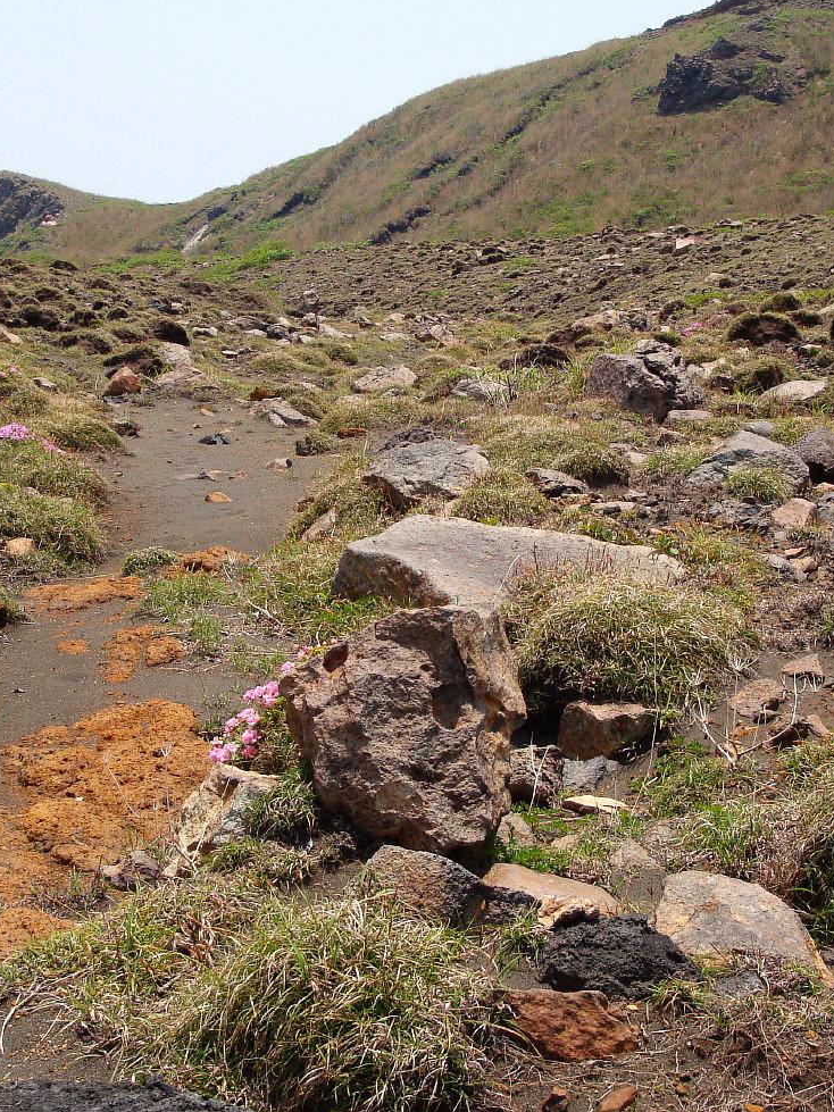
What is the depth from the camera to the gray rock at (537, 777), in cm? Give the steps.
Opposite edges: (533, 746), (533, 803)
True size parallel to the image plane ≈ 27.1 cm
Size in pixels = 803 − 746 = 57 px
Focal length ≈ 1030 px
Distance = focal length × true size ÷ size in pixels = 1030 × 27.1 ÷ 57 = 489.7 cm
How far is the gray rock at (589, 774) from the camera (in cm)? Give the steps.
Opposite edges: (561, 771), (618, 766)
True size parallel to the image plane ≈ 28.0 cm
Size in pixels = √((618 − 561)² + (771 − 766)²) = 57 px
Distance = focal length × true size ÷ size in pixels = 1030 × 28.0 ÷ 57 = 506.0 cm
